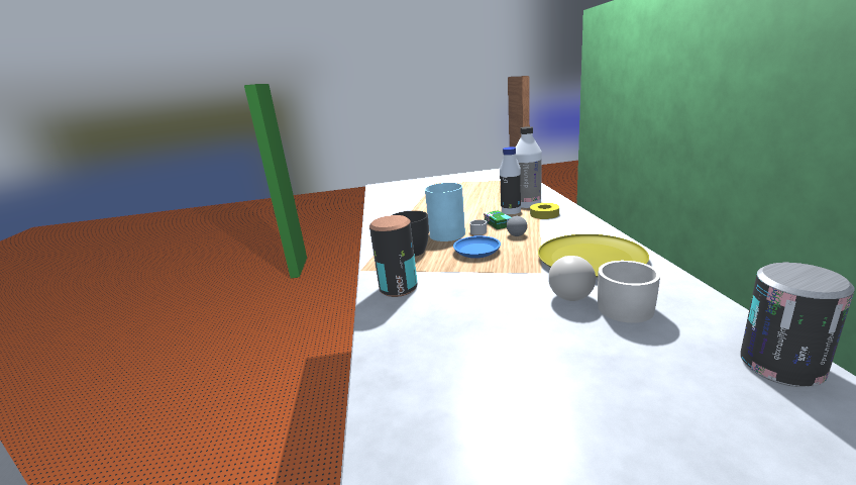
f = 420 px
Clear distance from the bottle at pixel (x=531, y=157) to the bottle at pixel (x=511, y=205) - 1.2cm
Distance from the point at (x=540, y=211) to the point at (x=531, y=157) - 14.1cm
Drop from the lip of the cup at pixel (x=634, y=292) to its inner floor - 5.5cm
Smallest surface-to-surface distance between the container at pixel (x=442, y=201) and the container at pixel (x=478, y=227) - 1.1cm
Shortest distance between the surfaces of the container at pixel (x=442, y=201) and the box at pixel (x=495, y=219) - 6.5cm
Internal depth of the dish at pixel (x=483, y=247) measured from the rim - 1.1cm
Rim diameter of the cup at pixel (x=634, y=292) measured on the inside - 6.7cm
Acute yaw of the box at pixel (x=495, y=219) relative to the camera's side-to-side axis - 72°
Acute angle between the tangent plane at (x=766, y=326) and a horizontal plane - 90°
